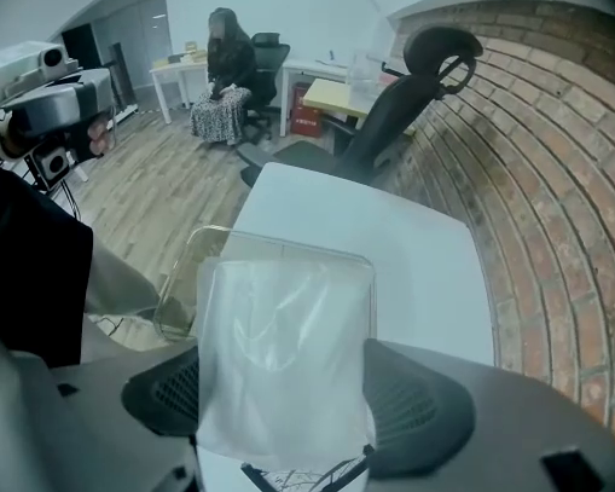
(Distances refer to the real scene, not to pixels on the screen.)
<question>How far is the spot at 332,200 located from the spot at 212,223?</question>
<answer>approx 1.07 m</answer>
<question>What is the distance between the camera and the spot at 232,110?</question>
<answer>Its depth is about 1.36 m.</answer>
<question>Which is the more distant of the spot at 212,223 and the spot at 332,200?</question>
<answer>The spot at 212,223 is further.</answer>
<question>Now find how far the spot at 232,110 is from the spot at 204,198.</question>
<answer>About 0.86 m, straight-line.</answer>
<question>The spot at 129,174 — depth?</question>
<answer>That's 1.30 m.</answer>
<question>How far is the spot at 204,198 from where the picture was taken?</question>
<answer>Approximately 1.29 m.</answer>
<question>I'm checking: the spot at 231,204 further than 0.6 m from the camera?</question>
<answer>yes</answer>
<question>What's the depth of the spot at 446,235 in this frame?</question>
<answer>0.42 m from the camera.</answer>
